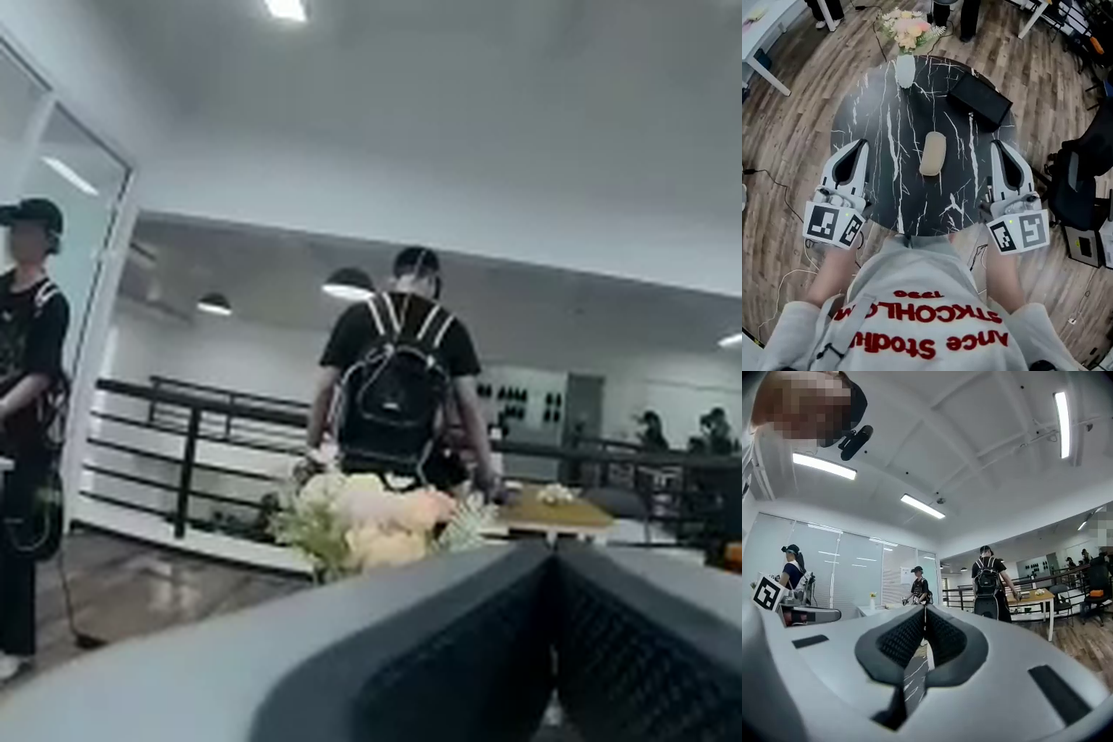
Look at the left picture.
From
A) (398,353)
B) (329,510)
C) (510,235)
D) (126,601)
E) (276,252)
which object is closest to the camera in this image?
(329,510)

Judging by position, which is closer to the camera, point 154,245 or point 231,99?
point 231,99

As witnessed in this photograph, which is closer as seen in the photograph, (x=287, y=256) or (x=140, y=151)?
(x=140, y=151)

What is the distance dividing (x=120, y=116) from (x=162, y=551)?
263.0cm

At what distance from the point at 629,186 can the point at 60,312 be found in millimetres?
3213

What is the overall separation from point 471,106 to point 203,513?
130.51 inches

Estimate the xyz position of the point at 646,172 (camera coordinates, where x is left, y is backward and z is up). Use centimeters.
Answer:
(-182.3, -305.1, 135.0)

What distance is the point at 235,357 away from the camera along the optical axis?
17.834 ft

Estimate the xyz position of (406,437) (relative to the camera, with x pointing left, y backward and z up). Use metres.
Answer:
(-0.102, -1.638, -0.204)

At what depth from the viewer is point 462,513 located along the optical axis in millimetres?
489

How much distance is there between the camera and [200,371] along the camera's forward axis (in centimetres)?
549.2

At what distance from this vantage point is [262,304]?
17.626 feet

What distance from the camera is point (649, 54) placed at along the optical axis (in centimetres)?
279.8

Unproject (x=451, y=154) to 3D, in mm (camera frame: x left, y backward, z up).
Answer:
(-476, -3248, 1414)

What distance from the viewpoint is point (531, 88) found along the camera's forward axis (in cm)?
320.0

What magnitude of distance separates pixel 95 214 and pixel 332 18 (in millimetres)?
1979

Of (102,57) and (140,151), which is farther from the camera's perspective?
(140,151)

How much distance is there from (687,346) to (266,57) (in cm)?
452.0

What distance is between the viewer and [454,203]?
126.58 inches

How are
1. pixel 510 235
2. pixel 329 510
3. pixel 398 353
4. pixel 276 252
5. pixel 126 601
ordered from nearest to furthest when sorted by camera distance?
1. pixel 329 510
2. pixel 398 353
3. pixel 126 601
4. pixel 510 235
5. pixel 276 252

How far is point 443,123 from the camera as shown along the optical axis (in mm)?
3274

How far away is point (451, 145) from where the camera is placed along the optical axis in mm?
3254

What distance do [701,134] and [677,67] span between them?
530 mm
